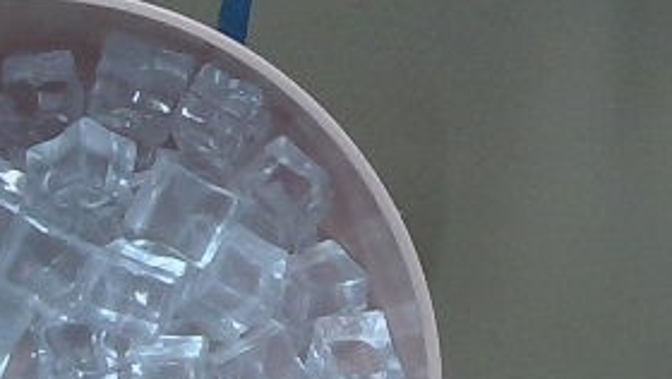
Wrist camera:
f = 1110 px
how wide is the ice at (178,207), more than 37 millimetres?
No

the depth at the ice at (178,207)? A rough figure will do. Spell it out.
Three hundred eleven millimetres

